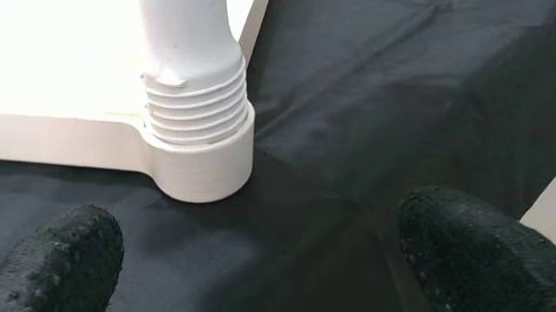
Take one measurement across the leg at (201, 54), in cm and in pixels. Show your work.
Actual span ≈ 4.2 cm
Edge pixels: (146, 60), (242, 50)
Span in the image = √((242 − 146)² + (60 − 50)²) = 97 px
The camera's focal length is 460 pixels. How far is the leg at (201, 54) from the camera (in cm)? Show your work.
Distance = focal length × actual span / span in the image = 460 × 4.2 / 97 = 19.9 cm
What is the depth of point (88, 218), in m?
0.087
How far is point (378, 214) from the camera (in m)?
0.233
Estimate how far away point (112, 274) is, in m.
0.093
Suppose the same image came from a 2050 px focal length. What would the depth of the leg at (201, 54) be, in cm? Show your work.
Distance = focal length × actual span / span in the image = 2050 × 4.2 / 97 = 88.8 cm
